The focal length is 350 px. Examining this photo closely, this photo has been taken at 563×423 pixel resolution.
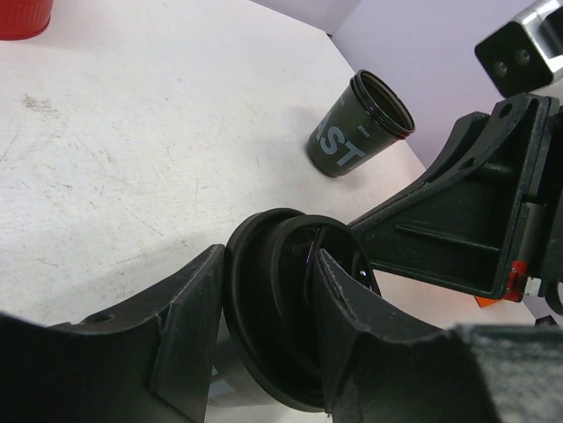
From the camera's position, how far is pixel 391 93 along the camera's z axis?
1.333 feet

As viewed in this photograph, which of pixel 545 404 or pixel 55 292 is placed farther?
pixel 55 292

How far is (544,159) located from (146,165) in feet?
0.803

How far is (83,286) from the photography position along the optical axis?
18.9 cm

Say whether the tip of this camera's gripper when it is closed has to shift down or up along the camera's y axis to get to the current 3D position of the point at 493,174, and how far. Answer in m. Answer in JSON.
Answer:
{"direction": "up", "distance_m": 0.037}

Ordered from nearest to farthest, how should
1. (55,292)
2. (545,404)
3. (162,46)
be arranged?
(545,404)
(55,292)
(162,46)

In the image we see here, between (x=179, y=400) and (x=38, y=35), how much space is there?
0.296 m

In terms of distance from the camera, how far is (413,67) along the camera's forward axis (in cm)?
72.6

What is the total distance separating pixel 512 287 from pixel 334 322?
0.127 m

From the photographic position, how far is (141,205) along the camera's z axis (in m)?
0.238

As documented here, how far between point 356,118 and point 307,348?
0.276 m

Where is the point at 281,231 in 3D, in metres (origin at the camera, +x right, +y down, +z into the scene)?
(0.001, 0.006, 0.140)

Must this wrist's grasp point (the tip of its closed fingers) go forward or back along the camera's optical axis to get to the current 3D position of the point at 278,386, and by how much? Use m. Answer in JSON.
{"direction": "back", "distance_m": 0.026}

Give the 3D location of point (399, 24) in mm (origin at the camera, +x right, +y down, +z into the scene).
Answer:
(255, -405, 727)

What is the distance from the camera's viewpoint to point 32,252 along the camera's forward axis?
0.182 m

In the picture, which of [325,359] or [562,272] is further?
[562,272]

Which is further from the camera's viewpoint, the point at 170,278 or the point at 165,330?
the point at 170,278

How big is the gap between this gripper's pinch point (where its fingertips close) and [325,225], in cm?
3.0

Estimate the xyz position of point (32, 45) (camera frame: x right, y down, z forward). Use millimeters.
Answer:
(-181, -124, 250)

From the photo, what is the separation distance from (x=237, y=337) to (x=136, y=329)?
70mm

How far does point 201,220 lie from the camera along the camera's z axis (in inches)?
10.36

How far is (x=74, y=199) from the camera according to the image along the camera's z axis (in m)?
0.211

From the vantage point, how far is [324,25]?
77.9 cm

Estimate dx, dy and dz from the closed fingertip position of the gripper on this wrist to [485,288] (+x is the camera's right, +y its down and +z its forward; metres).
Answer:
(0.105, 0.018, 0.017)

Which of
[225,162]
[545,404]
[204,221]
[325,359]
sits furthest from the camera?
[225,162]

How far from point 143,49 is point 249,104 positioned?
4.73 inches

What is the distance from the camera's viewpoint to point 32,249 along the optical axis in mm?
183
